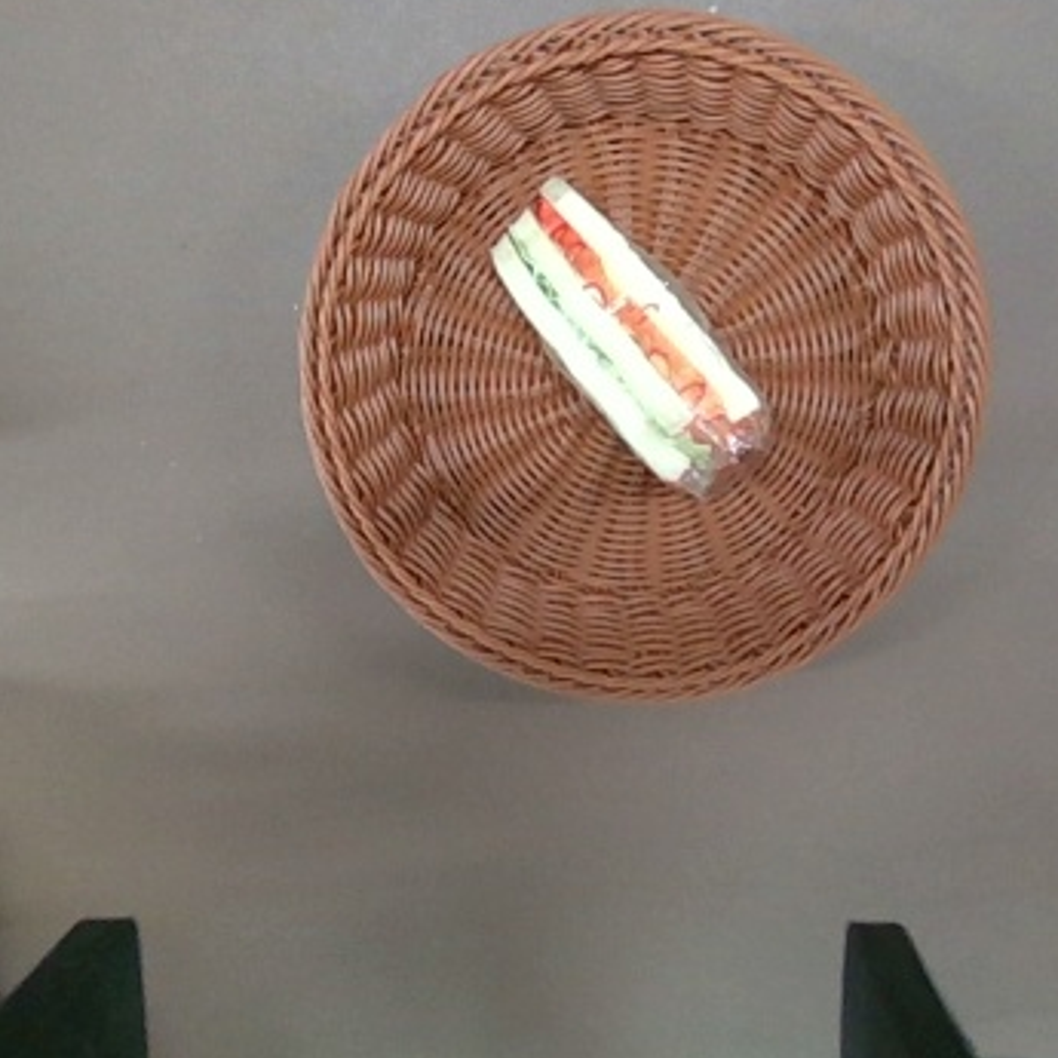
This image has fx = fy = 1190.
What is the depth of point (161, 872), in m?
0.639
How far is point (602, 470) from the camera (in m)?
0.559
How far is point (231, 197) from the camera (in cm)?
53.9
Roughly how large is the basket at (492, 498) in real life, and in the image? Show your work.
Physical size ≈ 28.9 cm
Edge pixels: (644, 13), (644, 697)
Size in pixels = 697 - 13 = 684 px
